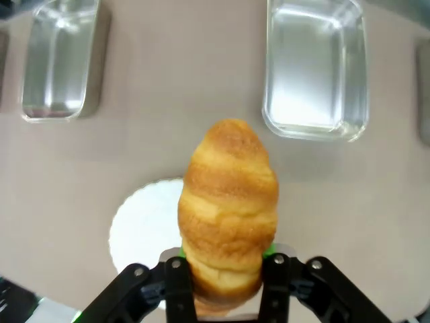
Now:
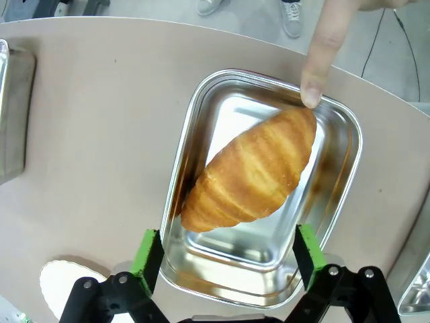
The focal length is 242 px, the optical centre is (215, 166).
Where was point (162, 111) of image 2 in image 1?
[234, 27]
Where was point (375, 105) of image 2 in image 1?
[361, 10]
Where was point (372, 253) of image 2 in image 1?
[401, 110]
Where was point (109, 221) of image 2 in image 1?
[198, 122]
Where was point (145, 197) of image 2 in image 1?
[231, 90]
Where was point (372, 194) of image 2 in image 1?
[382, 63]
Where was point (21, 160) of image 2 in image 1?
[98, 95]
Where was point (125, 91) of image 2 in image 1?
[203, 19]
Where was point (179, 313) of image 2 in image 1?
hidden
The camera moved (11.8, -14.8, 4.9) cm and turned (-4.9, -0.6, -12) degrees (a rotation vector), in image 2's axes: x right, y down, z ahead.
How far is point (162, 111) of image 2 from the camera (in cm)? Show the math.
In image 1: (234, 27)
Lens distortion: too large to triangulate
Depth by eye ≈ 21.8 cm
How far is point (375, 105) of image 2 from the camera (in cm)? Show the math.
In image 1: (361, 10)
Lens distortion: too large to triangulate
Depth by eye ≈ 19.1 cm
